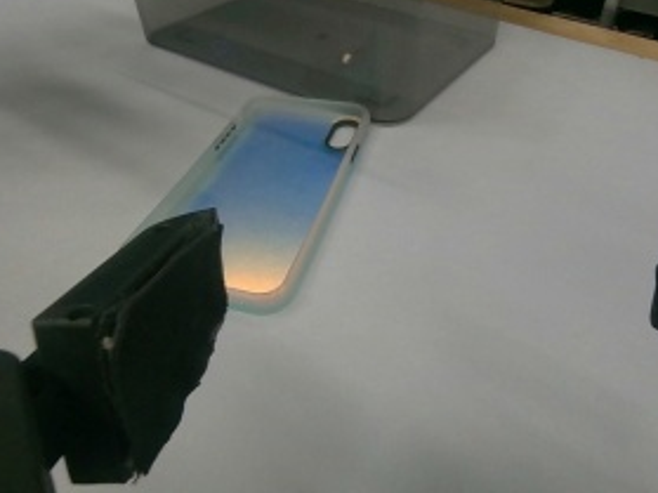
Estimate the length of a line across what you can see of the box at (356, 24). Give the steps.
Physical size ≈ 25.0 cm
Edges: (145, 24), (496, 24)
Size in the image = 496 − 145 = 351 px
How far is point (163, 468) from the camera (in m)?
0.15
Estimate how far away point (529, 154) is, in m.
0.29
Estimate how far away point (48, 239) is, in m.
0.22
